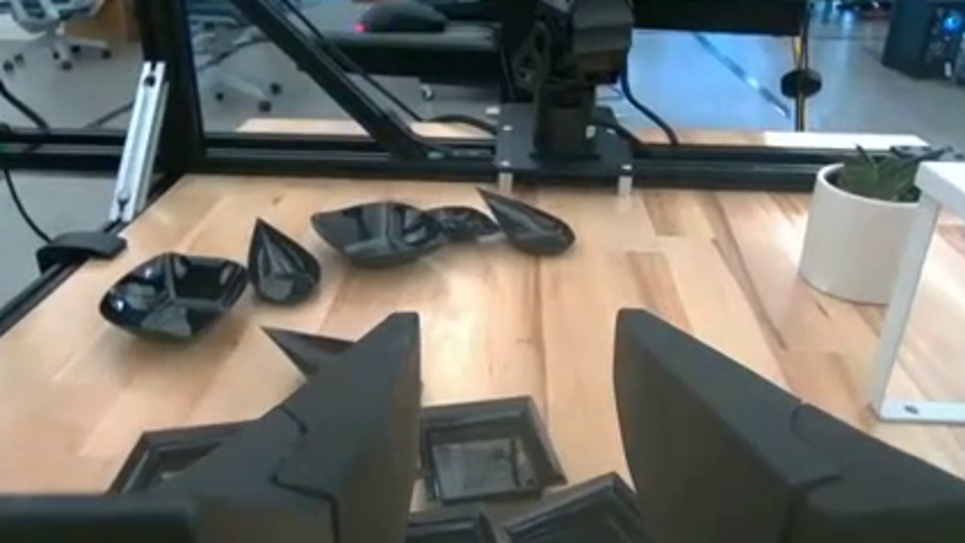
Moving sideways at a steady speed, the glossy black leaf-shaped plate at (169, 300) would exit the picture slowest by heading which way, left or right? Answer: Right.
For someone facing the lens head-on, which arm, right or left, would have to reach across their body to touch the glossy black leaf-shaped plate at (169, 300)? Answer: Left.
Would it be wrong to say the dark teardrop plate at (286, 270) is in the left half of the picture? Answer: No.
